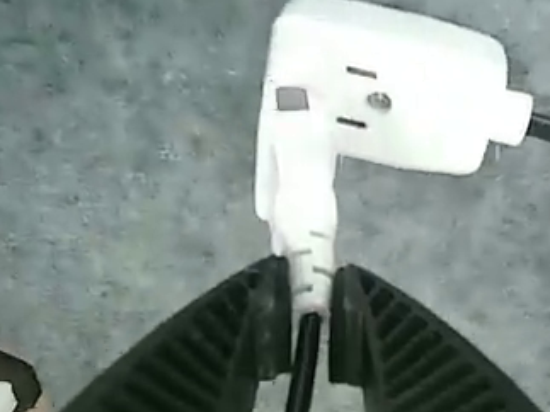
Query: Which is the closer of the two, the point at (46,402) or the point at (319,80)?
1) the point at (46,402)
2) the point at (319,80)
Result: 2)
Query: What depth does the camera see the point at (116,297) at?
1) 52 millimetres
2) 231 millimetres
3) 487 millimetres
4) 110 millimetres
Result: 2)
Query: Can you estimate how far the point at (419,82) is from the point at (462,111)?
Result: 11 millimetres
